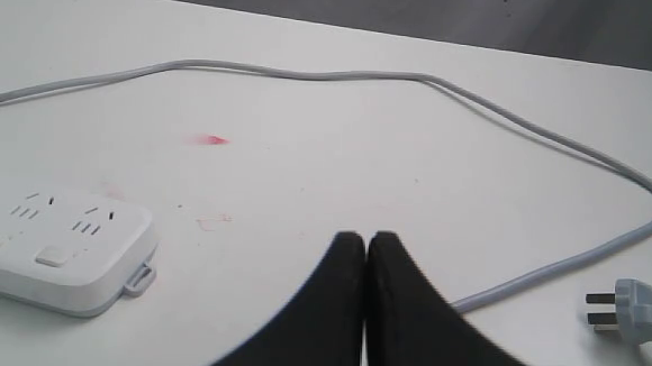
[request] If the gripper were to line up with the power strip, would it shift left or right?
A. right
B. left
[reply] B
[request] tcp to the power strip along the approach axis, how far
A. 18.0 centimetres
B. 34.0 centimetres
[reply] A
